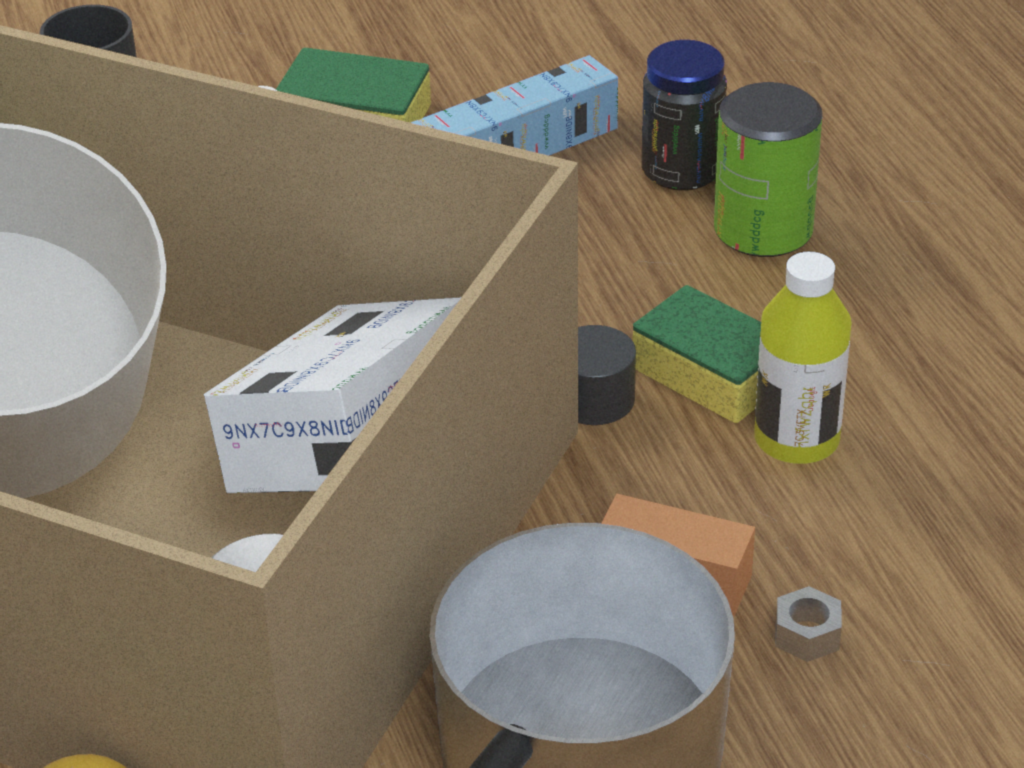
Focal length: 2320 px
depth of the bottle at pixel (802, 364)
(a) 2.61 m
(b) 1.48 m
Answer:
b
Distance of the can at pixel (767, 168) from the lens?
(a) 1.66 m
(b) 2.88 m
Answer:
a
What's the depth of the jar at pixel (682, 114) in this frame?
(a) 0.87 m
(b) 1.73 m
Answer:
b
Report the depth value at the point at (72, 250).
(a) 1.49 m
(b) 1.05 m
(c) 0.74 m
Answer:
a
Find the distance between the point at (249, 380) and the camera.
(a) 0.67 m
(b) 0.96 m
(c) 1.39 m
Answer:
c
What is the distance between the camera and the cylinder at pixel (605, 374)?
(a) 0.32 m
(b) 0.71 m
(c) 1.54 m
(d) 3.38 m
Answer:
c
